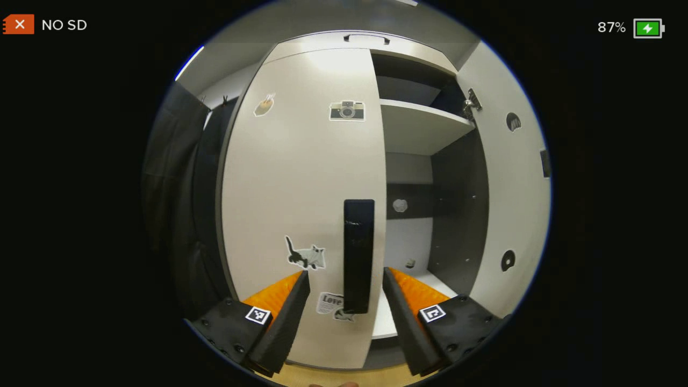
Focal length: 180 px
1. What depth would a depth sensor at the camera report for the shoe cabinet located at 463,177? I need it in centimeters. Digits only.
33.1
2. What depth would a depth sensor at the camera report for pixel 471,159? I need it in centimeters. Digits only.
29.5
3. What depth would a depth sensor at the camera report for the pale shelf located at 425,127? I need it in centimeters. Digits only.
30.4
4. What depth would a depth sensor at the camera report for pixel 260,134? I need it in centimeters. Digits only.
21.1
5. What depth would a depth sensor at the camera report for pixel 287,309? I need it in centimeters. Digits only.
8.7
